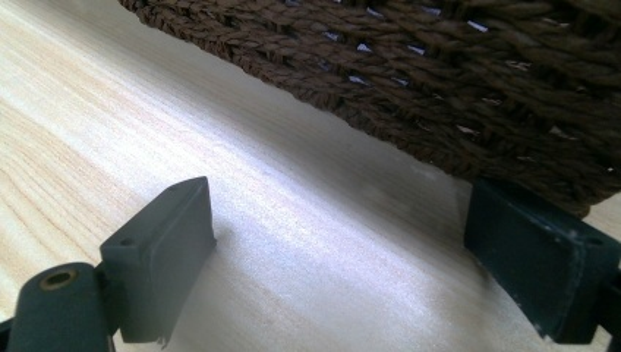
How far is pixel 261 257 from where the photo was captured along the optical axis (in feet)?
0.343

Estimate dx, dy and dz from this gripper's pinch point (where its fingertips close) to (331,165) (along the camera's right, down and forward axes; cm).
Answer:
(-0.1, -1.1, 0.7)

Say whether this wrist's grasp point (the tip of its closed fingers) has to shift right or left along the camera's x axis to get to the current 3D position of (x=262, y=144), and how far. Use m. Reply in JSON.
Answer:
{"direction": "left", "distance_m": 0.027}

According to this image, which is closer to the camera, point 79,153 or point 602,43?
point 602,43

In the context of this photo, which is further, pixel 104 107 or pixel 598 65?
pixel 104 107

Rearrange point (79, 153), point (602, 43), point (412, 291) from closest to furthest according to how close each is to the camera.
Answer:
point (602, 43)
point (412, 291)
point (79, 153)

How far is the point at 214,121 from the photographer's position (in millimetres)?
130

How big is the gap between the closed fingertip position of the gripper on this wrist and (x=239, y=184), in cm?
3.5

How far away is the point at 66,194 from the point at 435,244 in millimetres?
132

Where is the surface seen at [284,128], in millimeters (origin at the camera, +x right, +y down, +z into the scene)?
(-10, -19, 127)

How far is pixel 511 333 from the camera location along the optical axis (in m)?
0.085

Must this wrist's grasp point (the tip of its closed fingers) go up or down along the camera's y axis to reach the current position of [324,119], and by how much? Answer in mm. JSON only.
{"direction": "up", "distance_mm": 29}

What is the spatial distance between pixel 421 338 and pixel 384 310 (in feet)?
0.042

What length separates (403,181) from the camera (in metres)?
0.116

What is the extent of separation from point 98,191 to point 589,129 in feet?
0.492

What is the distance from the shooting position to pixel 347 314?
9.7 centimetres

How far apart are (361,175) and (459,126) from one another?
0.140ft

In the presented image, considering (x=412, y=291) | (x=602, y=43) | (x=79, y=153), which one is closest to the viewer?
(x=602, y=43)

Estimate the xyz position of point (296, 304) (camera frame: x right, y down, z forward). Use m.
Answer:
(-0.004, 0.040, 0.098)

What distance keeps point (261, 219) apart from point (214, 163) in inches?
1.16

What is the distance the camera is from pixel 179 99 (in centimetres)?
13.5

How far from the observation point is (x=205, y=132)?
0.418 feet

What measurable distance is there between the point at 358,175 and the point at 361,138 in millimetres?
16

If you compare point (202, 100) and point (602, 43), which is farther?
point (202, 100)

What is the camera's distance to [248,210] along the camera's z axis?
0.368ft

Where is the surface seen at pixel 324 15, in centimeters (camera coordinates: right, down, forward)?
(0.4, -3.9, 7.8)

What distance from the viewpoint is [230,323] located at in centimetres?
9.6
